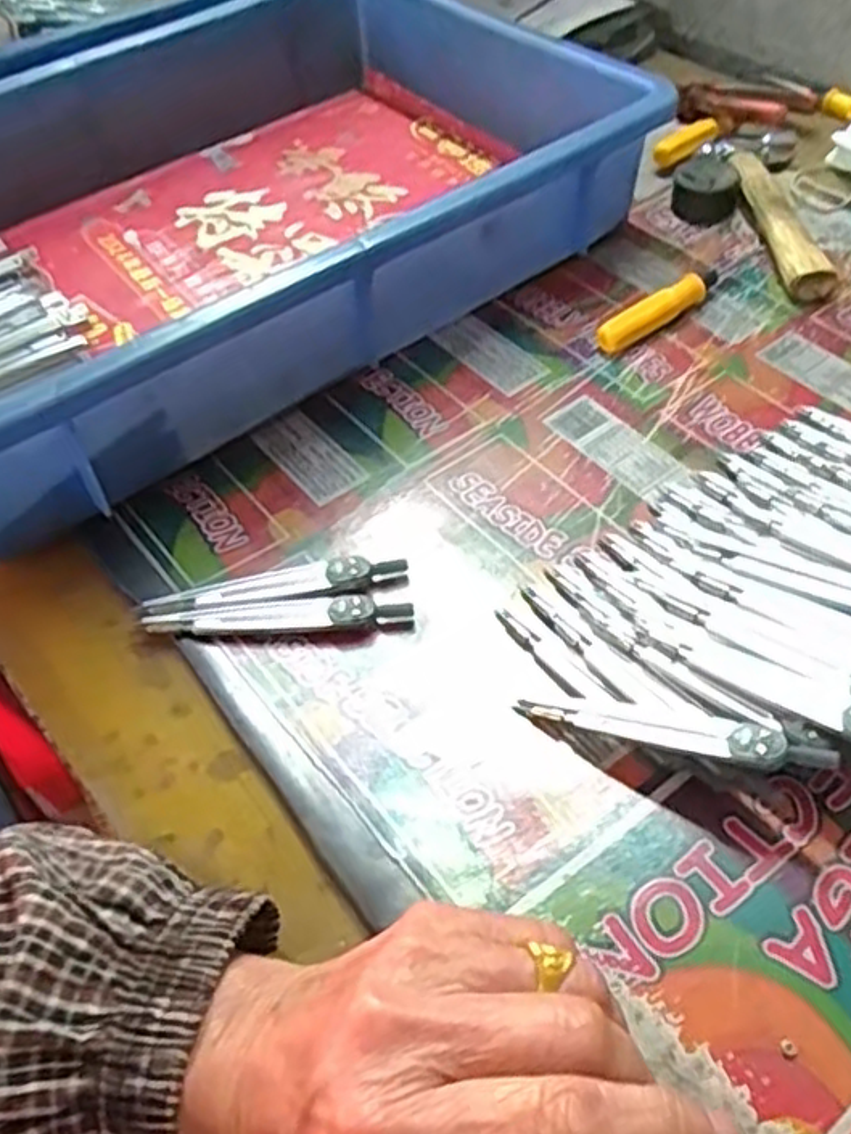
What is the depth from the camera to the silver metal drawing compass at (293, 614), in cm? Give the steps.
Edge pixels: (145, 631), (415, 608)
Physical size across the view ~ 11.0 cm
Apparent size = sqrt((415 - 145)**2 + (631 - 608)**2) = 271 px
Focal length ~ 920 px
Depth = focal length * physical size / apparent size = 920 * 11.0 / 271 = 37.3 cm
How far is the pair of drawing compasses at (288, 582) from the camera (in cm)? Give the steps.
Edge pixels: (143, 600), (408, 565)
Physical size across the view ~ 11.1 cm
Apparent size = sqrt((408 - 143)**2 + (600 - 565)**2) = 267 px
Depth = focal length * physical size / apparent size = 920 * 11.1 / 267 = 38.2 cm
